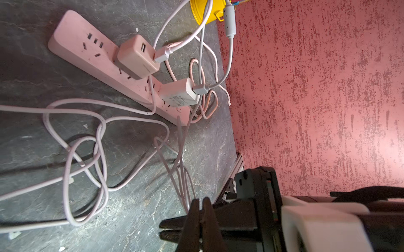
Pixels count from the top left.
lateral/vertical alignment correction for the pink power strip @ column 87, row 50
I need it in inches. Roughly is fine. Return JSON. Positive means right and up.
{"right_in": -5, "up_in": 3}
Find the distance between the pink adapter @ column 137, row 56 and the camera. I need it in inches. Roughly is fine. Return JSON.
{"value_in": 7}
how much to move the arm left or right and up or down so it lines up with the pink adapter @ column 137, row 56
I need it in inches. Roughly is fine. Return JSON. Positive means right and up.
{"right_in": -3, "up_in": 3}
